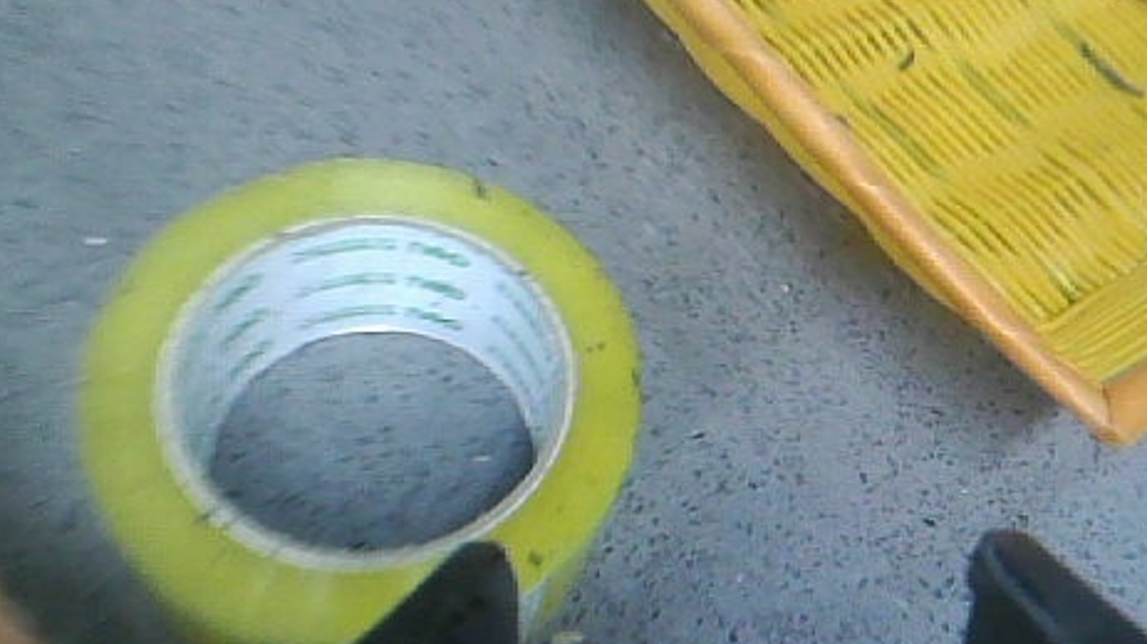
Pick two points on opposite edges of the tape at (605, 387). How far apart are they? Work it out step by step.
Actual span: about 11.3 cm
Edge pixels: (89, 480), (637, 342)
Span in the image = sqrt((637 - 89)^2 + (480 - 342)^2) = 565 px
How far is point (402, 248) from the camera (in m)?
0.291
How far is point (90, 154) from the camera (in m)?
0.319
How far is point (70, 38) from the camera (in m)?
0.334
